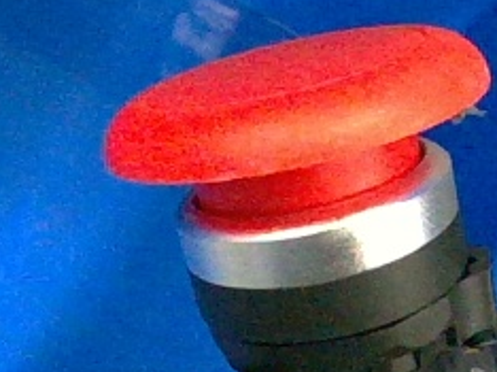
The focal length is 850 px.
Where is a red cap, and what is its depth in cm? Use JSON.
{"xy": [285, 130], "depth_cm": 7.1}
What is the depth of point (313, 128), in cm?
7.1
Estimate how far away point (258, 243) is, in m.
0.08
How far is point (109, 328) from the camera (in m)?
0.41
